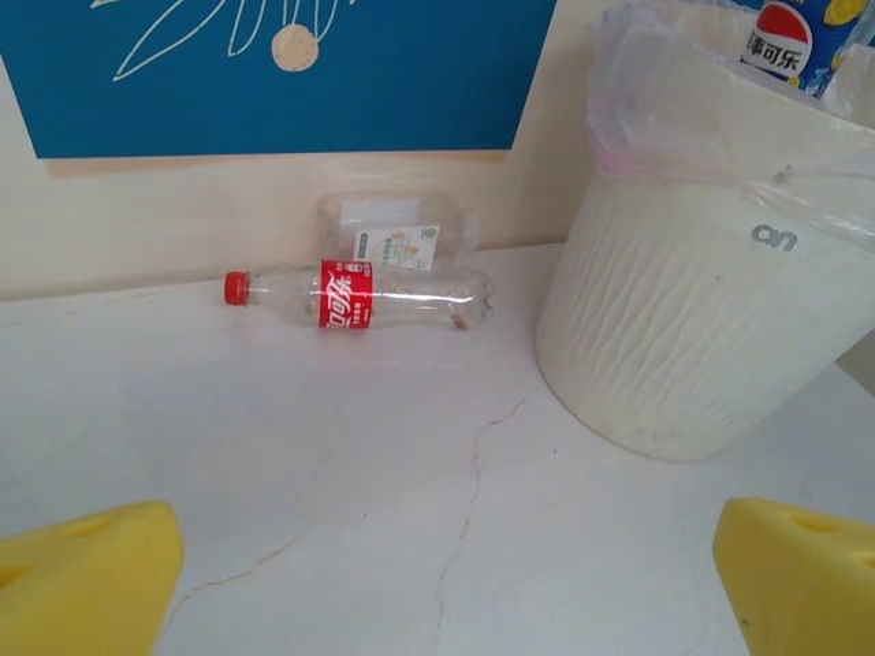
Operator: Euclidean distance, fingertips → the label seen at x=347, y=280 (cm)? Round it. Tell me briefly.
Robot: Looks like 39 cm.
